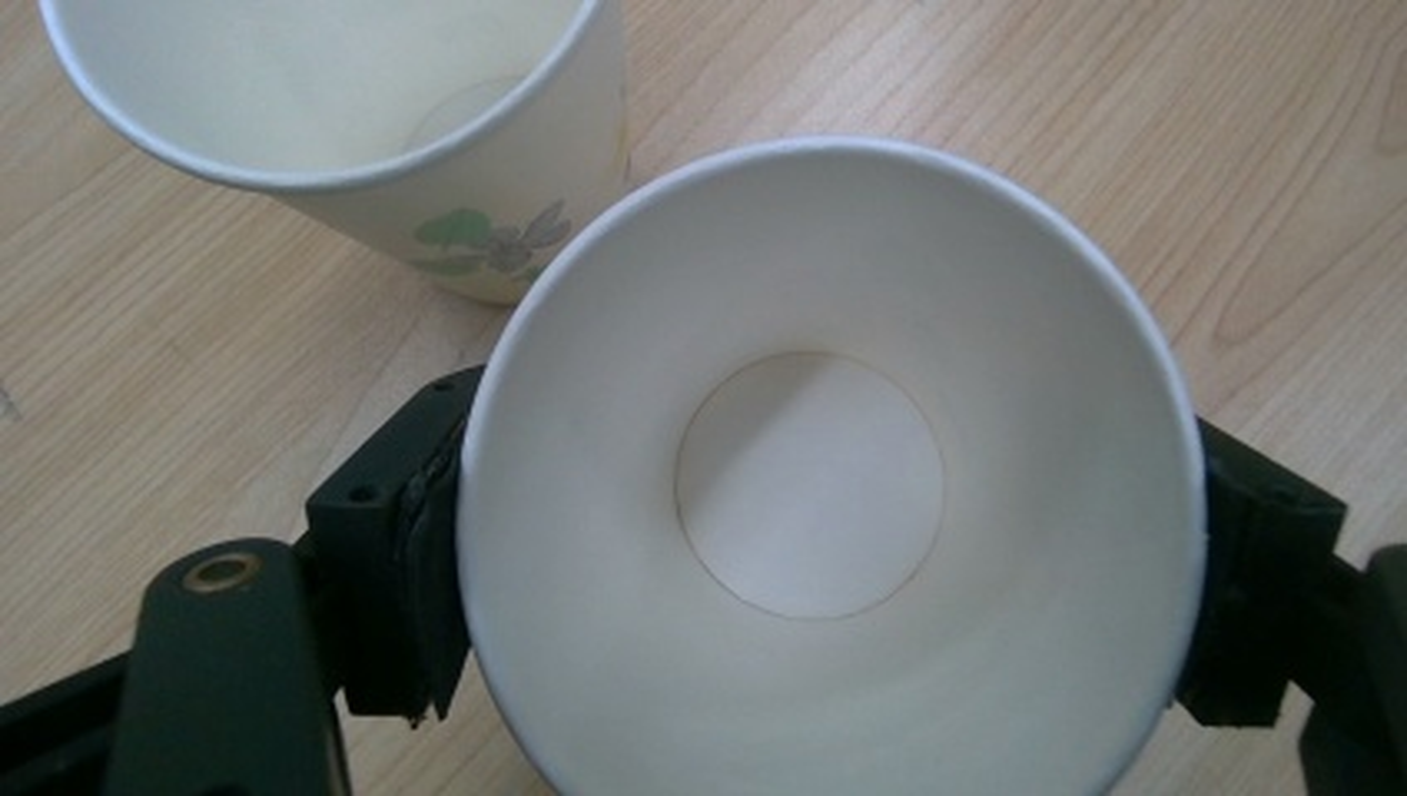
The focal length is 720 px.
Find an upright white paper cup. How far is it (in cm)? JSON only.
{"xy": [831, 482], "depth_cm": 13.1}
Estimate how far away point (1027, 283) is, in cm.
8.1
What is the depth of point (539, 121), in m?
0.086
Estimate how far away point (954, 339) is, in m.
0.098
